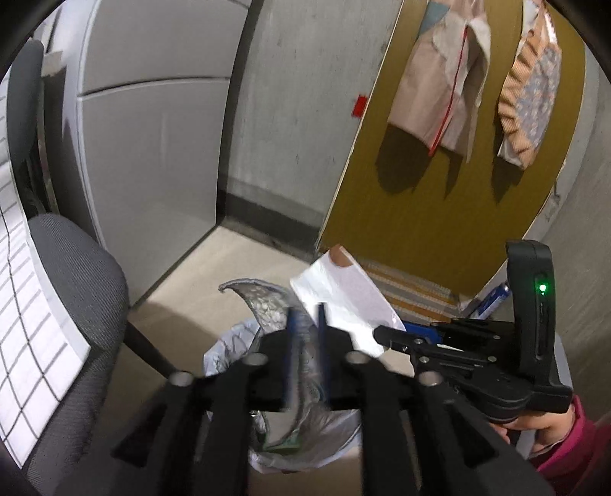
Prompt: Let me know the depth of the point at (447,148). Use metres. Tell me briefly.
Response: Roughly 0.521 m.

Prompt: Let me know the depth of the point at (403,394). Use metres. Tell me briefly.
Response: Roughly 0.062 m.

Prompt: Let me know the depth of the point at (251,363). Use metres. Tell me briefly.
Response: Roughly 0.073 m.

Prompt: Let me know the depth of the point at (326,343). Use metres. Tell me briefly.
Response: Roughly 0.089 m.

